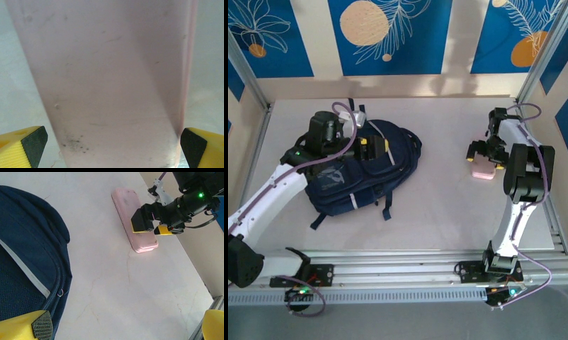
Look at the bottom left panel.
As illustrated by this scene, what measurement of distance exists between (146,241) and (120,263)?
0.357 ft

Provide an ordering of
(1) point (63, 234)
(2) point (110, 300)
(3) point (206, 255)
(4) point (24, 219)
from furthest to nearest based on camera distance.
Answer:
1. (3) point (206, 255)
2. (2) point (110, 300)
3. (1) point (63, 234)
4. (4) point (24, 219)

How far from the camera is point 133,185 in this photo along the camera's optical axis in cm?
65.8

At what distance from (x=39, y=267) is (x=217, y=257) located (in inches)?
25.48

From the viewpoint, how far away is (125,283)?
46.5 centimetres

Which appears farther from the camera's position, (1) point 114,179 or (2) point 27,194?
(1) point 114,179

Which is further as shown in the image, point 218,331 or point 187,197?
point 187,197

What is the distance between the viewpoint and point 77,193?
1.613ft

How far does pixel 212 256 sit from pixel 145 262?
13.08 inches

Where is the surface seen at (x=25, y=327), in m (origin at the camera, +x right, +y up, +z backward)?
(-0.034, -0.028, -0.077)

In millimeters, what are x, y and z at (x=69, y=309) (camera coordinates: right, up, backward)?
(-80, -100, -365)

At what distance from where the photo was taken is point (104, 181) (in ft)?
1.887

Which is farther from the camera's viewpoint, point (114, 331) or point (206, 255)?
point (206, 255)

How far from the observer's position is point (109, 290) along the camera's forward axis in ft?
1.415

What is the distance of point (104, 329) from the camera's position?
38.8 cm

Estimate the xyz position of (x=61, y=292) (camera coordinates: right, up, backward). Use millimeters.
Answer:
(-77, -57, -299)

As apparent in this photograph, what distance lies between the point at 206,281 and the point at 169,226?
0.422 meters

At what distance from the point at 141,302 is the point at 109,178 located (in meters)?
0.392

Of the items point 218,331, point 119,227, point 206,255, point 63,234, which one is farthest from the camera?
point 206,255

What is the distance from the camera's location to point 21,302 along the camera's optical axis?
0.907ft

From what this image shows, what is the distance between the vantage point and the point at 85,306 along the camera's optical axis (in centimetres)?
38.5

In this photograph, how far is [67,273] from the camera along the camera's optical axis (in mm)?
329

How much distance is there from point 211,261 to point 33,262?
0.658 meters
